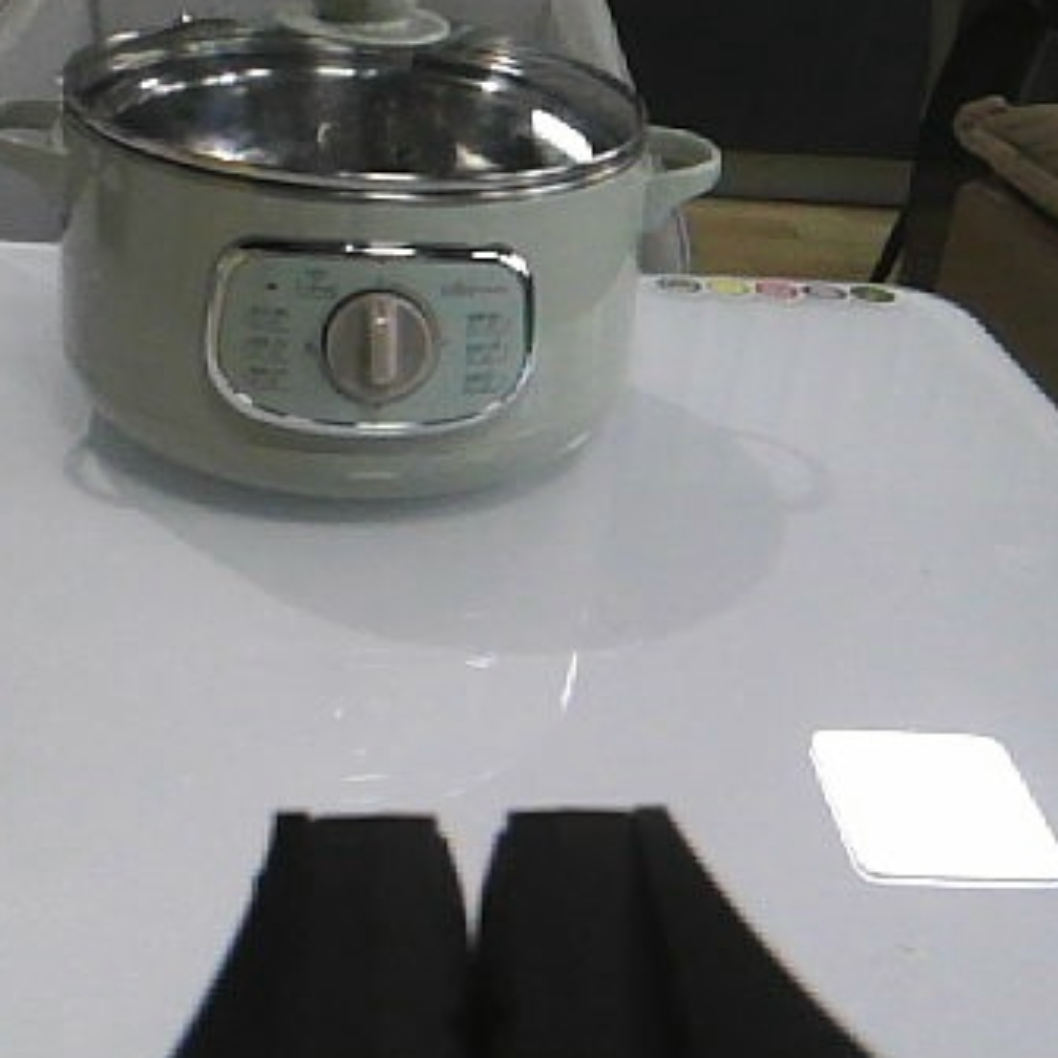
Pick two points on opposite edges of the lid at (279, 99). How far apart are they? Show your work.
Real size ≈ 23.6 cm
Edges: (64, 99), (637, 99)
Size in the image = 637 − 64 = 573 px
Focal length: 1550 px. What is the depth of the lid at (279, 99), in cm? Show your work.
Depth = focal length × real size / size in the image = 1550 × 23.6 / 573 = 63.8 cm
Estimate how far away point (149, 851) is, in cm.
44.4
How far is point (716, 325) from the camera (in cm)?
83.5
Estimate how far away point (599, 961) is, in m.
0.095
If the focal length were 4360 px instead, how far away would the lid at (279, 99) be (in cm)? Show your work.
Depth = focal length × real size / size in the image = 4360 × 23.6 / 573 = 179.6 cm
